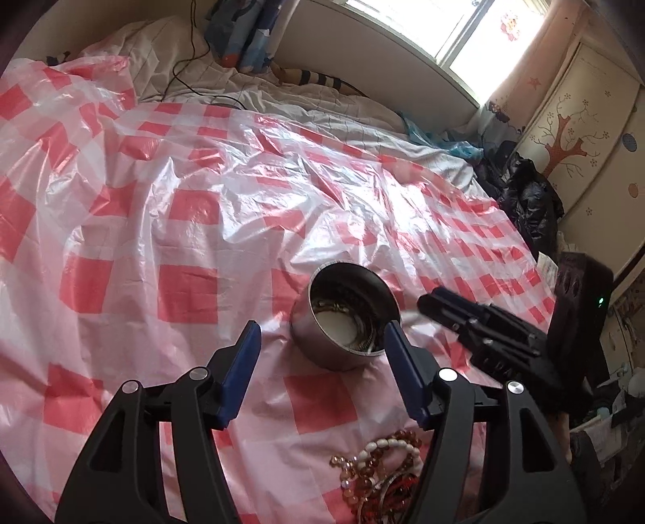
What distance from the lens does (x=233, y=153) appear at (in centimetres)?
36.2

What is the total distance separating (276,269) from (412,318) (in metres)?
0.175

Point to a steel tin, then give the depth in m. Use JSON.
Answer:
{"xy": [323, 343], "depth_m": 0.193}

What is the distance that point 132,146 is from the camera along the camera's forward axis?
24.1 centimetres

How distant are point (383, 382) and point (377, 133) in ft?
2.401

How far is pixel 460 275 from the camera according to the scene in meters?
0.415

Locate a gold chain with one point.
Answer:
[341,307]

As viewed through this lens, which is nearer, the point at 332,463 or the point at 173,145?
the point at 332,463

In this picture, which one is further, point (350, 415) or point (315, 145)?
point (315, 145)

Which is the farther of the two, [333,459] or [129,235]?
[129,235]

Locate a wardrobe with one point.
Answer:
(585, 133)

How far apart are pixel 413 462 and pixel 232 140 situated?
20.77 inches

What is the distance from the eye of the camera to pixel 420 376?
0.253 ft

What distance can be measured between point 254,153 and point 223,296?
287mm

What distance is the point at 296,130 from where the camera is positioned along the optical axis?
51.8 centimetres

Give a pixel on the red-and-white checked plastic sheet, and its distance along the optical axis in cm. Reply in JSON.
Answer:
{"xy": [182, 226], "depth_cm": 22.4}

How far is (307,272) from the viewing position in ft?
0.892

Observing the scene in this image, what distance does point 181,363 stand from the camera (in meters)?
0.161

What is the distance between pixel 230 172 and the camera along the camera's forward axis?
0.324 meters

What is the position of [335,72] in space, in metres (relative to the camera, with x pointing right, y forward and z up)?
(0.064, 0.823, 0.804)

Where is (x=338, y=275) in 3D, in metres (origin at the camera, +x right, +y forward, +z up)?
(0.018, 0.247, -0.012)
